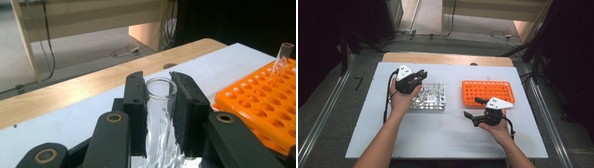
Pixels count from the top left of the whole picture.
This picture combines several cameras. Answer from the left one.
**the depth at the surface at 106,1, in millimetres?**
1462 mm.

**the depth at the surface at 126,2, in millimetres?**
1560 mm.

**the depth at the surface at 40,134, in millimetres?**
267 mm.

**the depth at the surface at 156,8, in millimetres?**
1754 mm.

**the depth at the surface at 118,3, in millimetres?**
1527 mm.

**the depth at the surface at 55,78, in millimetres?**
1530 mm.

